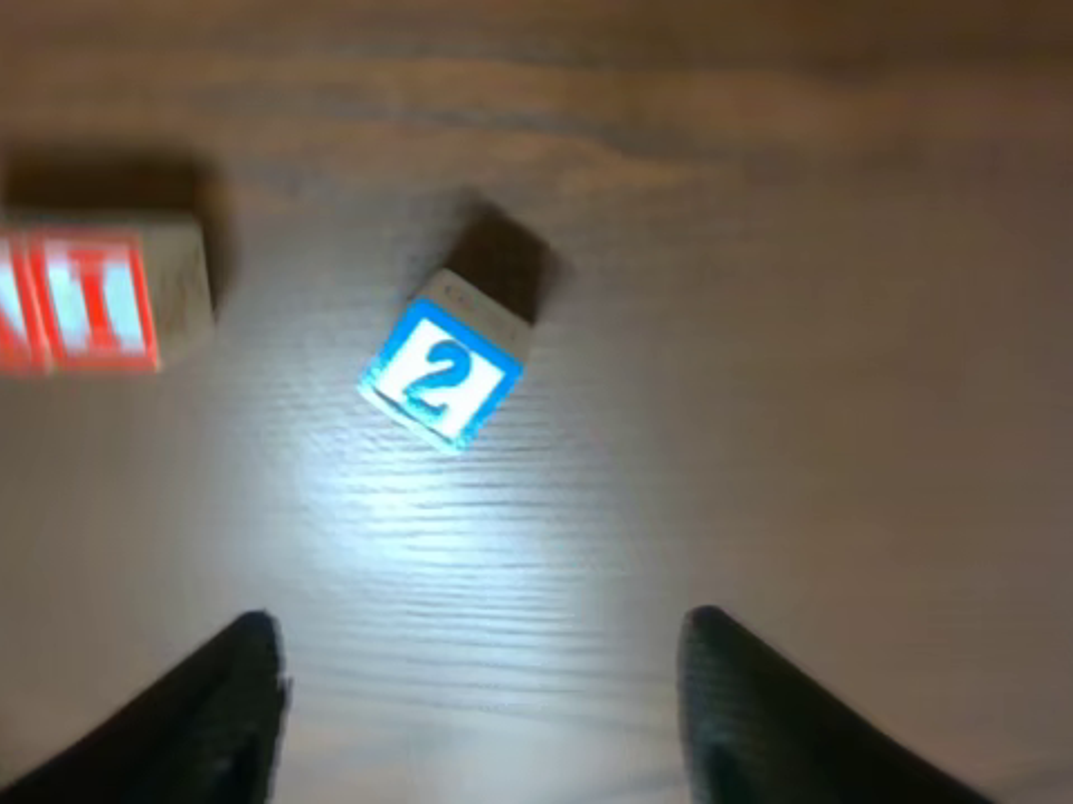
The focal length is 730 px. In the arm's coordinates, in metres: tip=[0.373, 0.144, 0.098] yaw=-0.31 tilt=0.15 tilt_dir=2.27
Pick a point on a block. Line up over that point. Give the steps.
Block: at (445, 369)
Spot straight below the gripper: (525, 391)
Error right in the image: about -0.017 m
Error up in the image: about 0.016 m
Image right, in the arm's axes = (cos(yaw), sin(yaw)) = (cos(-0.31), sin(-0.31)) = (0.952, -0.305)
Image up, in the arm's axes = (-sin(yaw), cos(yaw)) = (0.305, 0.952)
Move = error right * image right + error up * image up = -0.017 * (0.952, -0.305) + 0.016 * (0.305, 0.952) = (-0.011, 0.020) m
Target = tip + move = (0.373, 0.144) + (-0.011, 0.020) = (0.362, 0.164) m
Distance to move = sqrt((-0.011)^2 + 0.020^2) = 0.023 m
Lined up to begin with (within 0.02 m)? 0.023 >= 0.02, so no
